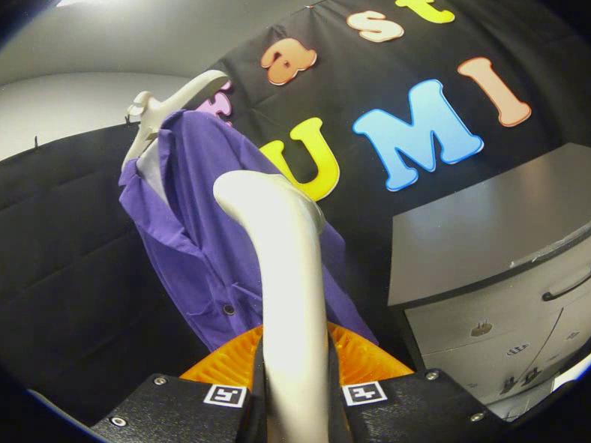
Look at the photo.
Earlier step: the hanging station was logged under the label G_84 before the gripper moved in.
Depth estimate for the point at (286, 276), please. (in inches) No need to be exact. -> 5
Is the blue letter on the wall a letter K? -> No, it's an M.
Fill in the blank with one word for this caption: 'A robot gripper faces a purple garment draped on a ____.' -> Hanger
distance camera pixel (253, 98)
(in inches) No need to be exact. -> 35
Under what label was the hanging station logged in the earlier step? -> The hanging station was logged under the label G_84.
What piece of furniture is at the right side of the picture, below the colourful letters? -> A grey and white cabinet
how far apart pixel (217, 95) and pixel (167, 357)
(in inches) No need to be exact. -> 52
